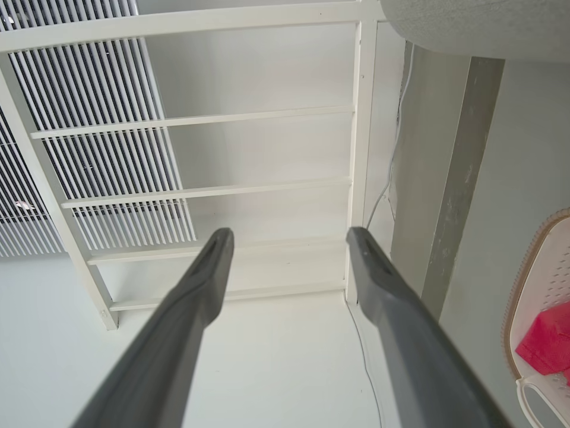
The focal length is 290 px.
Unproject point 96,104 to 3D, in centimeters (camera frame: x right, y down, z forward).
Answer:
(-48.1, -27.9, 72.7)

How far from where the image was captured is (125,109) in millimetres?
738

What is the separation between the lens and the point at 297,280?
104.5cm

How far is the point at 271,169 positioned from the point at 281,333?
570mm

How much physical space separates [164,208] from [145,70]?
0.389 m

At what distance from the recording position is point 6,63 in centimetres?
63.6

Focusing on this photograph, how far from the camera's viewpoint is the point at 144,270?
1.088 metres

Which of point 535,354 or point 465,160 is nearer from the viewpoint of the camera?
point 535,354

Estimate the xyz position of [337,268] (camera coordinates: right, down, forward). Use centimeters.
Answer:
(19.2, 19.8, 105.8)

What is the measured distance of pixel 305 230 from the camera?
114.7 cm

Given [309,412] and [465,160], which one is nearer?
[465,160]

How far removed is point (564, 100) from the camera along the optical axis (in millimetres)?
449

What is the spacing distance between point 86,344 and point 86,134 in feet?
2.553

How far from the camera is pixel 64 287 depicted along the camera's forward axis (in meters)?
1.101

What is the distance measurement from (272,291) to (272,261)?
0.115 m

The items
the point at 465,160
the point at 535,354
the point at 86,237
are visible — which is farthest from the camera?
the point at 86,237

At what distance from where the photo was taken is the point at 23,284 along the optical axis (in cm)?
110.6

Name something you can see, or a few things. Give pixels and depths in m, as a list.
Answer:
- basket (560, 250): 0.363 m
